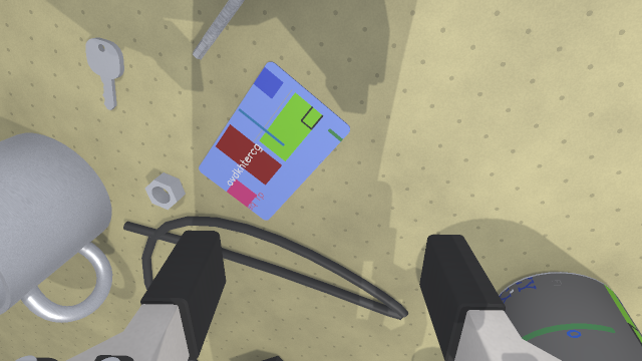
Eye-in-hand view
### Give me the depth of the spot at x=520, y=197.
A. 32.9cm
B. 18.2cm
B. 18.2cm

### Give me the depth of the key located at x=105, y=66.
A. 31.0cm
B. 19.5cm
B. 19.5cm

### Give me the depth of the mug located at x=49, y=224.
A. 12.5cm
B. 20.8cm
B. 20.8cm

### Give me the depth of the card located at x=272, y=142.
A. 36.5cm
B. 19.8cm
B. 19.8cm

### Give me the depth of the nut located at x=162, y=195.
A. 11.6cm
B. 23.2cm
B. 23.2cm

